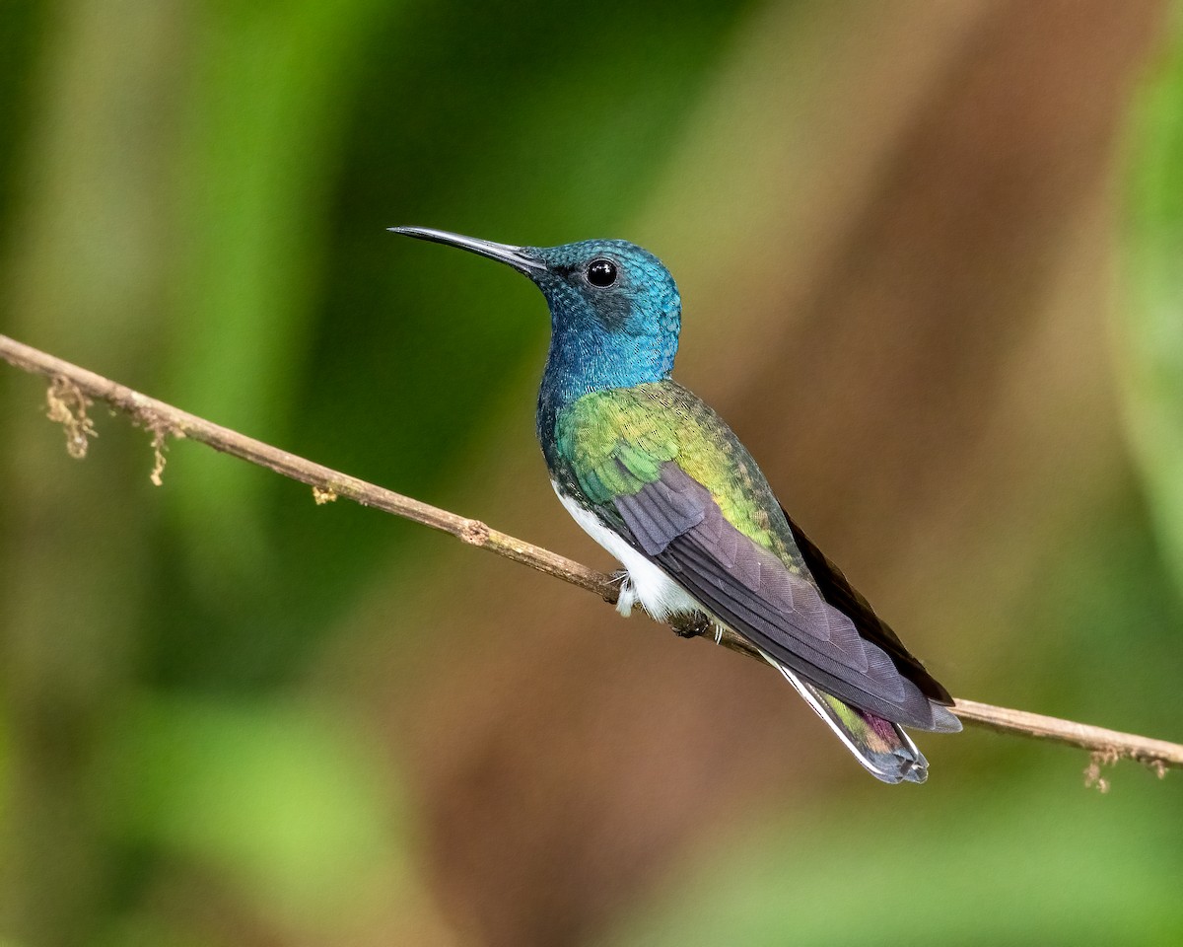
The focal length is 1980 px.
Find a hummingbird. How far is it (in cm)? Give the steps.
Pixel: (703, 502)
Edges: (424, 227), (921, 781)
Size in the image = sqrt((921 - 424)^2 + (781 - 227)^2) = 744 px
Actual size: about 10.3 cm
Depth = focal length * actual size / size in the image = 1980 * 10.3 / 744 = 27.4 cm
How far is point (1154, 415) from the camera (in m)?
0.262
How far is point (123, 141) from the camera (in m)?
0.284
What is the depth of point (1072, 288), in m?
0.373
